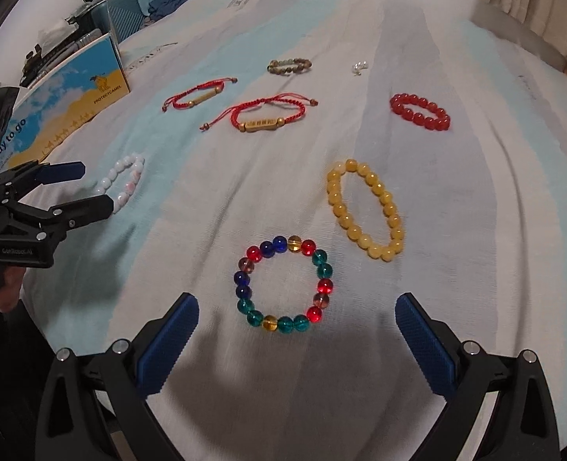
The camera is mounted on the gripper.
**Question:** What's the camera depth reading for the spot at (178, 326)?
1: 19.1 cm 2: 8.9 cm
**Answer:** 2: 8.9 cm

**Question:** From the camera's point of view, is the spot at (161, 92) more than 12 cm away?
1: No 2: Yes
**Answer:** 2: Yes

**Question:** Tell me the distance between the spot at (173, 312) and the spot at (483, 343).
1: 9.3 cm 2: 19.8 cm 3: 13.5 cm
**Answer:** 2: 19.8 cm

**Question:** I'm trying to tell which is farther from the camera, the spot at (165, 115) or the spot at (139, 99).
1: the spot at (165, 115) 2: the spot at (139, 99)
**Answer:** 2: the spot at (139, 99)

**Question:** How long would a straight line from the spot at (178, 326) to the spot at (273, 327) be?
1: 1.7 cm 2: 3.3 cm 3: 0.9 cm 4: 6.4 cm
**Answer:** 4: 6.4 cm

**Question:** whats closer to the camera the spot at (173, 312) or the spot at (483, 343)
1: the spot at (173, 312) 2: the spot at (483, 343)
**Answer:** 1: the spot at (173, 312)

**Question:** I'd like to know the distance between the spot at (161, 92) and the spot at (139, 99).
1: 6.0 cm 2: 4.2 cm
**Answer:** 2: 4.2 cm

